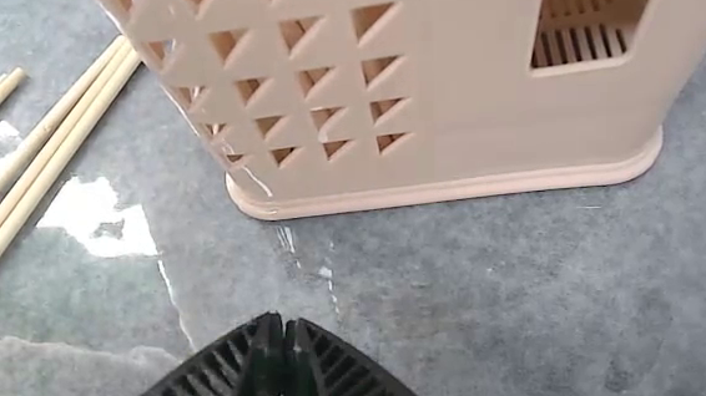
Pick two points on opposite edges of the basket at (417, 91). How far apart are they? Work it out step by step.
Actual size ≈ 13.0 cm
Edges: (160, 80), (685, 80)
Size in pixels = 685 − 160 = 525 px
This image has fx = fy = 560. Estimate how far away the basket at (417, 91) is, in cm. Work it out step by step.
Depth = focal length × actual size / size in pixels = 560 × 13.0 / 525 = 13.9 cm
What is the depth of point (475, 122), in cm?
15.3
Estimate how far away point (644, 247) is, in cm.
17.1
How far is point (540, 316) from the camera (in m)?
0.17
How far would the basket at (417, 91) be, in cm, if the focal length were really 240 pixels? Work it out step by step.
Depth = focal length × actual size / size in pixels = 240 × 13.0 / 525 = 5.9 cm
